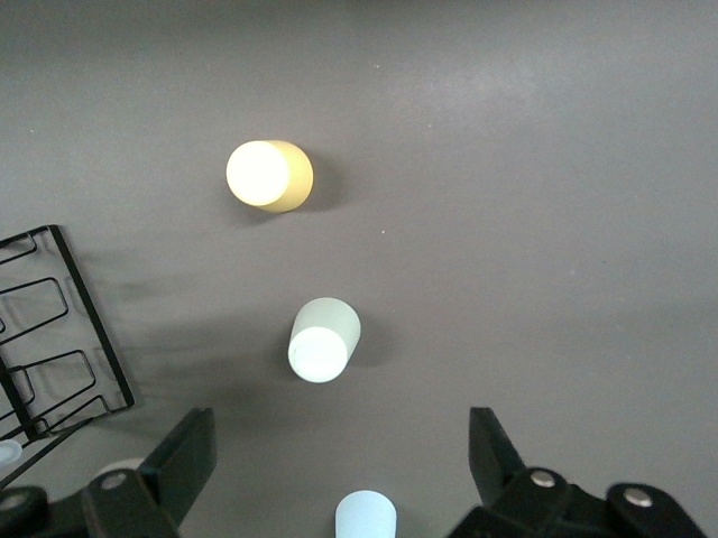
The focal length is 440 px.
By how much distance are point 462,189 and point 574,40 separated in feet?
0.609

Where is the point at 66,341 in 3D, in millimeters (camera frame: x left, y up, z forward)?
(344, -82, 501)

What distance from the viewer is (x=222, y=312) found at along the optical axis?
49.4 cm

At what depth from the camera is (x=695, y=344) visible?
49.8 cm

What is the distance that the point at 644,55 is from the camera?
0.441 metres

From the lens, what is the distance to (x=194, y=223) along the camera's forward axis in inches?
18.73

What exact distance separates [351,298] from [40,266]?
1.157 feet

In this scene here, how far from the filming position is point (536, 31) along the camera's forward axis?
0.437 meters

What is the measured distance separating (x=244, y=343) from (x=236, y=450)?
0.451ft

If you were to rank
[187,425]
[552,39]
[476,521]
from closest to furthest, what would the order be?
[476,521]
[187,425]
[552,39]

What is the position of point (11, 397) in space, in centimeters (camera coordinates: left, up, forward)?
(40.8, -14.8, 50.1)

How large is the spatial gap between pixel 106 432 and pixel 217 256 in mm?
263

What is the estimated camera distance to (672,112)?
1.479ft

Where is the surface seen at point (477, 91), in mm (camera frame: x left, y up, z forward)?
(-120, 186, 448)

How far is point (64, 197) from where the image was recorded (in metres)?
0.471

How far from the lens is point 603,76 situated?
445mm

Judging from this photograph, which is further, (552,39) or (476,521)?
(552,39)

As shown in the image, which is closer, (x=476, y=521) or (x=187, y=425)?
(x=476, y=521)

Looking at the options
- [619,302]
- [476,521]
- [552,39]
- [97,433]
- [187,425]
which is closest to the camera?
[476,521]

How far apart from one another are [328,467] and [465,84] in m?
0.466

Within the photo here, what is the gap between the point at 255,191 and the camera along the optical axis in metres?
0.388

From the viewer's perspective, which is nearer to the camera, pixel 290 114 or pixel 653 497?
pixel 653 497

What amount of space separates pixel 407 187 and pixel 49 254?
0.406 m
